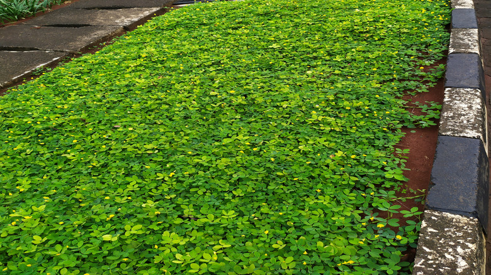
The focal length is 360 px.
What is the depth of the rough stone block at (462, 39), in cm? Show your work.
Endpoints: (449, 41), (479, 41)
Physical size ≈ 32.2 cm
Size in pixels = 479 - 449 = 30 px
Distance from the camera = focal length · physical size / size in pixels = 360 · 32.2 / 30 = 386.4 cm
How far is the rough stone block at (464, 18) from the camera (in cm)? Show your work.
Endpoints: (451, 18), (476, 18)
Physical size ≈ 31.4 cm
Size in pixels = 476 - 451 = 25 px
Distance from the camera = focal length · physical size / size in pixels = 360 · 31.4 / 25 = 452.2 cm
